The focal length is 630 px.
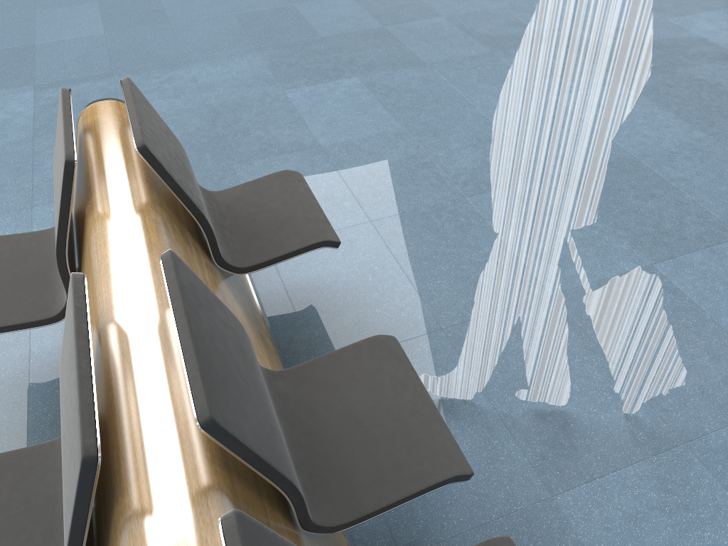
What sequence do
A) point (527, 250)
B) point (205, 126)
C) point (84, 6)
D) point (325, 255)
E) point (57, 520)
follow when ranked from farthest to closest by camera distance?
point (84, 6) → point (205, 126) → point (325, 255) → point (527, 250) → point (57, 520)

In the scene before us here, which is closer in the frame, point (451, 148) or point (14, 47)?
point (451, 148)

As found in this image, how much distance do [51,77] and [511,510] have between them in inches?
155

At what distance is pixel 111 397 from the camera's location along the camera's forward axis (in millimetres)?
1250

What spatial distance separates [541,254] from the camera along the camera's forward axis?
170 cm

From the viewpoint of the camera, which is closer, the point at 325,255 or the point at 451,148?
the point at 325,255

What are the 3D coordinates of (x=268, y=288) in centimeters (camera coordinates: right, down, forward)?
(-39, 6, 260)

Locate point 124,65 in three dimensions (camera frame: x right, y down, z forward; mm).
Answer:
(-1633, -1419, 4303)

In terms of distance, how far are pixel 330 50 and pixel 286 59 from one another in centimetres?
33

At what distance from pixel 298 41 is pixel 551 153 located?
3.47 meters

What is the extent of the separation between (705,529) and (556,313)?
74 centimetres

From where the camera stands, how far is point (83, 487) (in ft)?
3.38

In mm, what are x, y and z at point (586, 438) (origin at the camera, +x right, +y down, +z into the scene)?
(719, 533, 2033)

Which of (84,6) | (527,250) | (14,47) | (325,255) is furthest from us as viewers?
(84,6)

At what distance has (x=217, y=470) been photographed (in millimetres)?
1137

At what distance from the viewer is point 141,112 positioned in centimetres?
192

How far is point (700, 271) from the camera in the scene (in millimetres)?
2616

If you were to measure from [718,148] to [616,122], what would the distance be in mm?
2327

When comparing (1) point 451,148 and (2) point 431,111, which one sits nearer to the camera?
(1) point 451,148

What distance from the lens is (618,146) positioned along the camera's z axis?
133 inches

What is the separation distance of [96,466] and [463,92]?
133 inches

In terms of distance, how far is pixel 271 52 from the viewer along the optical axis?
440 cm

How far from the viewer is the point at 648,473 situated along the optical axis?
76.2 inches
